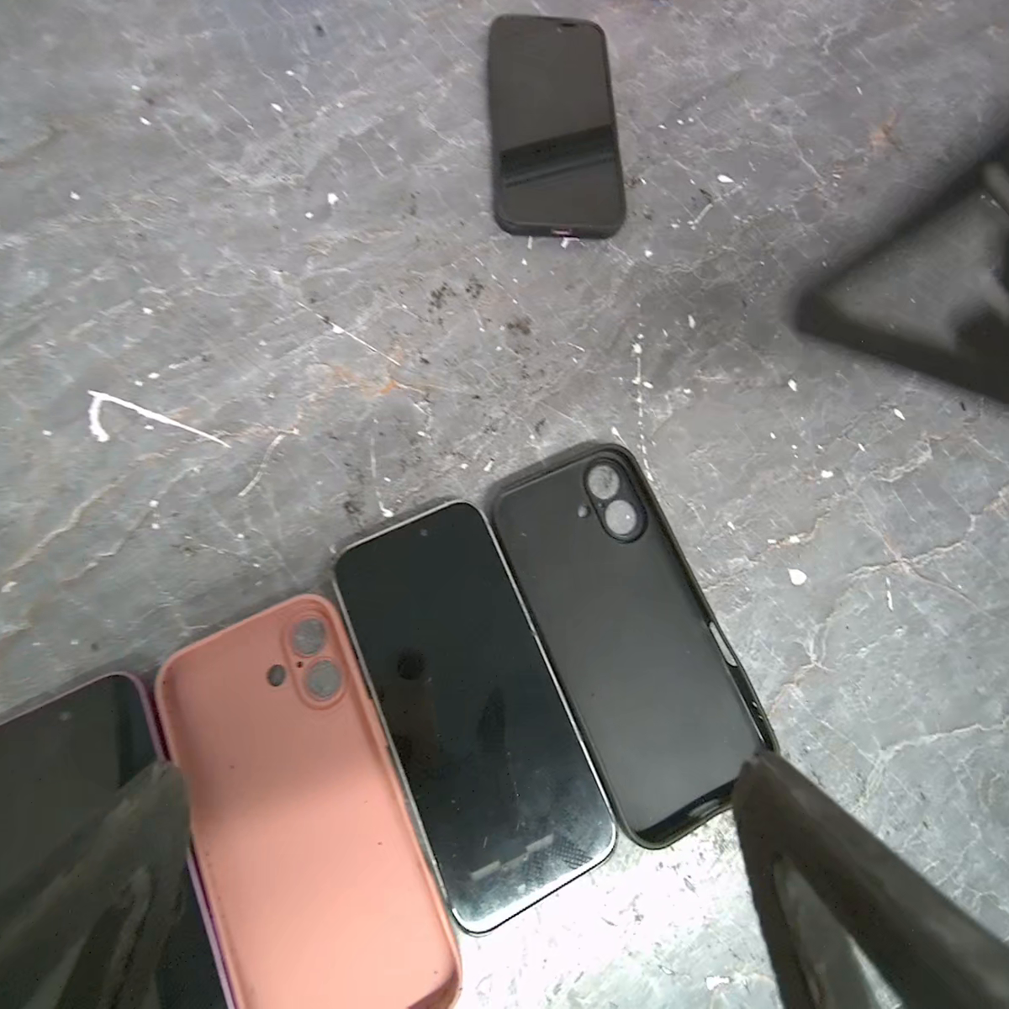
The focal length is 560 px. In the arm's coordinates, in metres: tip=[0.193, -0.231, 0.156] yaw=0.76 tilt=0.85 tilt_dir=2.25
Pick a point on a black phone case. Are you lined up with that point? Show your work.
Black phone case: at (663, 702)
Going straight down, the gripper lands at: (425, 754)
Gap right in the image ≈ 0.103 m
Gap up in the image ≈ 0.018 m
Image right, in the arm's axes = (cos(yaw), sin(yaw)) = (cos(0.76), sin(0.76)) = (0.725, 0.689)
Image up, in the arm's axes = (-sin(yaw), cos(yaw)) = (-0.689, 0.725)
Move = gap right * image right + gap up * image up = 0.103 * (0.725, 0.689) + 0.018 * (-0.689, 0.725) = (0.062, 0.084) m
Target = tip + move = (0.193, -0.231) + (0.062, 0.084) = (0.255, -0.147) m
Distance to move = sqrt(0.062^2 + 0.084^2) = 0.104 m
Lined up (within 0.02 m)? 0.104 >= 0.02, so no
